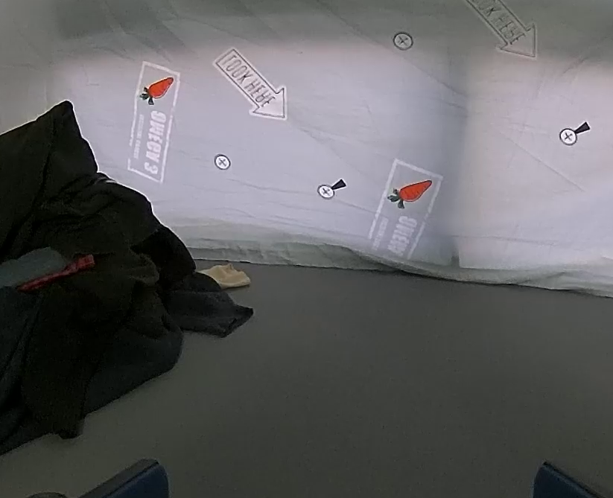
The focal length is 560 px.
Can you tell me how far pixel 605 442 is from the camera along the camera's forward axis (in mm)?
546

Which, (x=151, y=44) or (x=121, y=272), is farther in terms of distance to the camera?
(x=151, y=44)

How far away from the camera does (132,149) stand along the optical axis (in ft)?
3.378

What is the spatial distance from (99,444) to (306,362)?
0.289m

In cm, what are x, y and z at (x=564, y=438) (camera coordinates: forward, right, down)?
(55.9, 29.3, 21.1)

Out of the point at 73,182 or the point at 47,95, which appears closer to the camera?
the point at 73,182

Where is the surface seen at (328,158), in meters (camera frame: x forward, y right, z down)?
(0.936, 0.037, -0.153)

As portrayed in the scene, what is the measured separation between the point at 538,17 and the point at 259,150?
516mm

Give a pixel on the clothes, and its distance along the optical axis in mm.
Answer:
[10,275], 674 mm

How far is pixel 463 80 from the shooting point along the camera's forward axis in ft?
2.712

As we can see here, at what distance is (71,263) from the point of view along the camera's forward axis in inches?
28.27

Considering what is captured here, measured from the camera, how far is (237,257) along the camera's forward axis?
3.463 feet

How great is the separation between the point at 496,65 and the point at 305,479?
658mm

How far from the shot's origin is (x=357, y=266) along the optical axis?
100.3cm

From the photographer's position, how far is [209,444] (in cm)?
58.1

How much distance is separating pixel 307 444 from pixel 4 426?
1.180 feet

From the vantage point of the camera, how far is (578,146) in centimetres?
80.9

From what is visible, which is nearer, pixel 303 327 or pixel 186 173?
pixel 303 327
